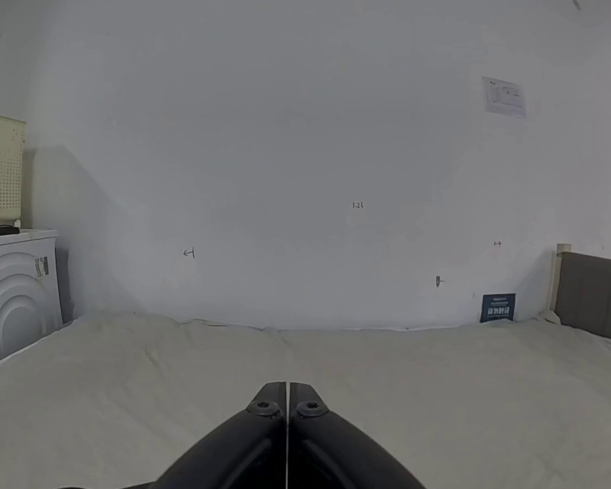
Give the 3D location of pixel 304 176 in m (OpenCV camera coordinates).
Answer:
(-0.004, -0.251, 1.165)

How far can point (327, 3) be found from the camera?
1094 millimetres

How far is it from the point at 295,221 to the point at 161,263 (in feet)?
1.856

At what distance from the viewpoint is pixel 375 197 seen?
1171 millimetres

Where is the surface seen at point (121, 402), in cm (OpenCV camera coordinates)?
(-39.3, 34.1, 55.5)

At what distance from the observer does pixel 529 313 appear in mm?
1210

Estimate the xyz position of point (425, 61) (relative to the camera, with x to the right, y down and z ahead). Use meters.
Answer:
(0.502, -0.755, 1.120)

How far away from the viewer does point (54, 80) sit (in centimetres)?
111.7

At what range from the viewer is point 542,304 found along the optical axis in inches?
47.53

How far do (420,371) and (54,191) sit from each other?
1.645 m

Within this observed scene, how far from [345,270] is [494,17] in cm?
140.2

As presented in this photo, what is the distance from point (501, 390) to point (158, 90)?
156.6cm

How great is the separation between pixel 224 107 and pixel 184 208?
424 mm

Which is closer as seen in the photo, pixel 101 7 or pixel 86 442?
pixel 86 442

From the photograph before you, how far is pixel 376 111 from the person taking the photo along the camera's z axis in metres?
1.142

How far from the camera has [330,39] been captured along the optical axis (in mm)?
1113

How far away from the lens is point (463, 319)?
121.1 cm

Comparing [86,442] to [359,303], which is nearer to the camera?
[86,442]

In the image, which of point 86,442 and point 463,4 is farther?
point 463,4

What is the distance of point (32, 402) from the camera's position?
46.2 cm

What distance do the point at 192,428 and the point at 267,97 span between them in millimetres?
1111
